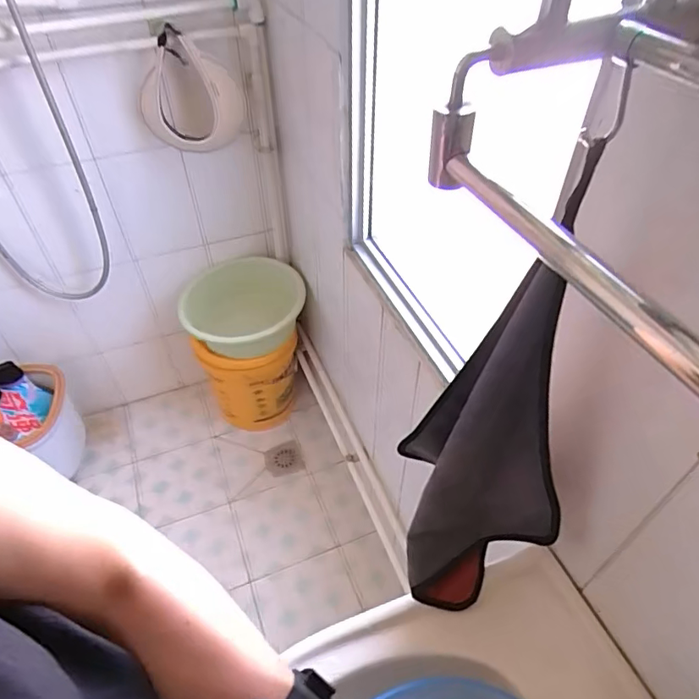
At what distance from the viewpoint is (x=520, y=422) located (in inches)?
18.52

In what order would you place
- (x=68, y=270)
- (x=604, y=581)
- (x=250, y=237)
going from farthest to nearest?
(x=250, y=237) → (x=68, y=270) → (x=604, y=581)

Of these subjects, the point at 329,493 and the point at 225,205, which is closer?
the point at 225,205

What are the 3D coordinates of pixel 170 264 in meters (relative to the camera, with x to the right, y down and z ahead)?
(-0.492, -0.234, 1.404)

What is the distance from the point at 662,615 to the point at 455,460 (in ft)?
0.901

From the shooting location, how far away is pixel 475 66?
26.2 centimetres

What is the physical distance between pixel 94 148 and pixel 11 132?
15.5 centimetres

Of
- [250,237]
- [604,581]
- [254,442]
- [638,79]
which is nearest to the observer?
[638,79]

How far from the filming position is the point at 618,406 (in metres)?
0.506

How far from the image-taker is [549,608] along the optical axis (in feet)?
1.943

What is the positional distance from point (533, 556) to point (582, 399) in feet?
0.717

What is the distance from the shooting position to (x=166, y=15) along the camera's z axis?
0.936 meters

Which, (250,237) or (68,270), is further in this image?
(250,237)

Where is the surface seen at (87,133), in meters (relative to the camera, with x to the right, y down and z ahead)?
(-0.555, -0.458, 1.082)

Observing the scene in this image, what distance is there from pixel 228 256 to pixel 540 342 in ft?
3.854

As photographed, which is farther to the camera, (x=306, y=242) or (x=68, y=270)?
(x=306, y=242)

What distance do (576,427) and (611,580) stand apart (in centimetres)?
18.5

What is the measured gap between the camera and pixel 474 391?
46.0 cm

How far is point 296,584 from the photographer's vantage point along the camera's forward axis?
4.624ft

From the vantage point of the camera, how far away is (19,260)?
1.261m

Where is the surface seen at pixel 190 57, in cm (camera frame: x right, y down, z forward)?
(-28.3, -52.1, 91.0)

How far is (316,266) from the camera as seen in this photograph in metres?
1.600

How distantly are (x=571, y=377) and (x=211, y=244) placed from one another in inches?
44.35
